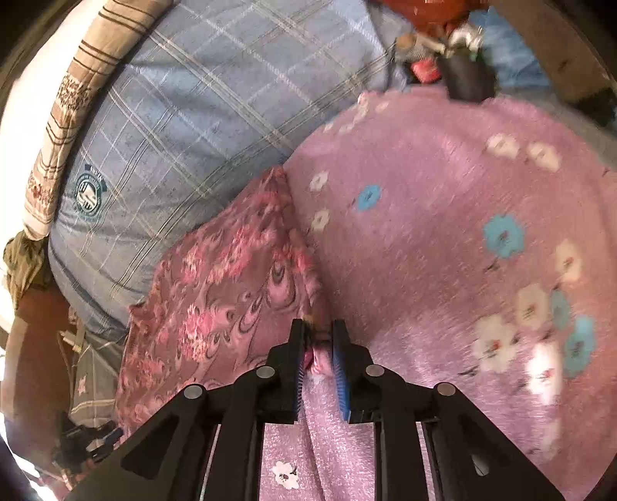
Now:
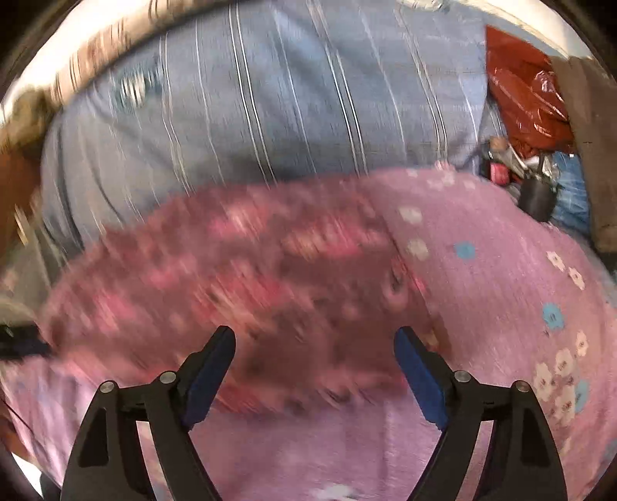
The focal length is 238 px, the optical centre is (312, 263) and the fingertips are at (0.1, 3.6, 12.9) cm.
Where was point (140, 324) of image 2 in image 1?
[161, 372]
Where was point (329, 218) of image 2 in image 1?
[235, 236]
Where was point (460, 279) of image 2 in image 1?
[360, 239]
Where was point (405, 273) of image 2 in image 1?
[287, 261]
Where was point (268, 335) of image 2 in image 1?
[215, 353]
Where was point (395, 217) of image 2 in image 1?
[306, 194]
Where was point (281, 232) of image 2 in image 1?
[209, 267]
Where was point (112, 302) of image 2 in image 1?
[146, 364]
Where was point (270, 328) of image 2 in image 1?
[215, 348]
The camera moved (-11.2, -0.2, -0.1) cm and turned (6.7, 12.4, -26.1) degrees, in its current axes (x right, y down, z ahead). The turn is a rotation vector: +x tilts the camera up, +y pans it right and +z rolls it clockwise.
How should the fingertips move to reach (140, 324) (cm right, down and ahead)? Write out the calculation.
Match in image 1: (161, 372)
Lens distortion: too large to triangulate
Depth by eye: about 15.2 cm
Right of the camera: about -14.0 cm
Down from the camera: about 5.0 cm
From the fingertips = (right, down, depth) - fingertips = (-14.0, 5.0, 15.2) - (0.1, 3.6, 12.9) = (-14.1, 1.4, 2.3) cm
Would the fingertips close on that exact spot? no
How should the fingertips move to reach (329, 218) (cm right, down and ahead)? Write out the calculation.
Match in image 1: (235, 236)
Lens distortion: small
With the camera's turn undone = (235, 236) rotated by (-6.7, -12.4, 26.1) degrees = (192, 216)
Disparity in x = 192 - 329 = -137 px
Pixels from centre = 192 - 312 = -120 px
Depth = (focal length * move right - pixels from centre * move ahead) / disparity = (238 * (-11.2) - (-120) * (-0.1)) / (-137) = (-2665.6 - 12) / (-137) = -2677.6 / (-137) = 19.5 cm
Right of the camera = (x - centre x) * depth / focal length = (329 - 312) * 19.5 / 238 = 1.4 cm
Down from the camera = (y - centre y) * depth / focal length = (218 - 263) * 19.5 / 238 = -3.7 cm
From the fingertips = (right, down, depth) - fingertips = (1.4, -3.7, 19.5) - (0.1, 3.6, 12.9) = (1.3, -7.3, 6.6) cm
Would the fingertips close on that exact spot? no
